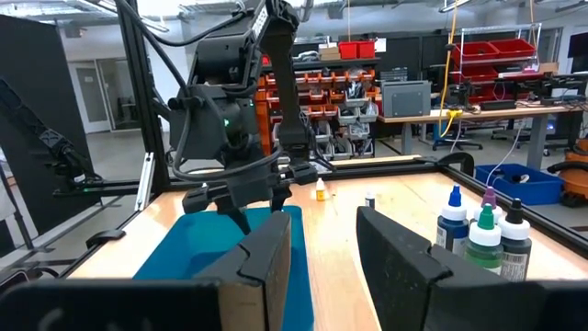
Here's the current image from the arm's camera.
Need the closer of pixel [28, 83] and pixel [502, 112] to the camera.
pixel [28, 83]
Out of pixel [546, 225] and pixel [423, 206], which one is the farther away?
pixel [423, 206]
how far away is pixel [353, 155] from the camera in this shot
about 8 feet
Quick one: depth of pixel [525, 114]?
about 7 feet
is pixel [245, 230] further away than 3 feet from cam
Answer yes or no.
no
